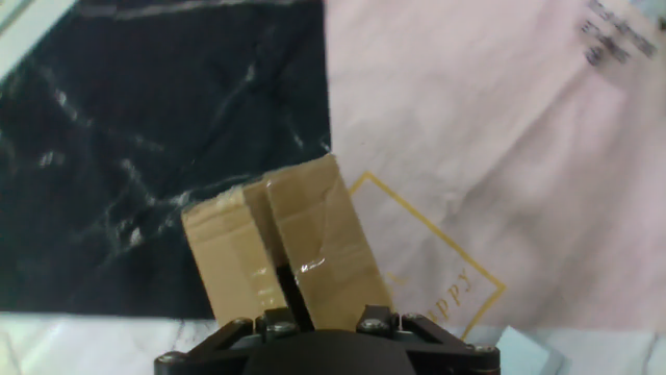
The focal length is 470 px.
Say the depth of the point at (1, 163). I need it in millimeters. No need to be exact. 464 millimetres
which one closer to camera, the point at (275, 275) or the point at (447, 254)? the point at (275, 275)
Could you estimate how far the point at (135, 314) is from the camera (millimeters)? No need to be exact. 453 millimetres
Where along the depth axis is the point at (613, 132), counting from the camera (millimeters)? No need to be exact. 450 millimetres
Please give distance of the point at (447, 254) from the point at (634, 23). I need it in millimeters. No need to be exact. 287 millimetres
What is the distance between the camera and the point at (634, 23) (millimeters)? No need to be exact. 456 millimetres
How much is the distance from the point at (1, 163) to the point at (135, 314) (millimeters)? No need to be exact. 200 millimetres
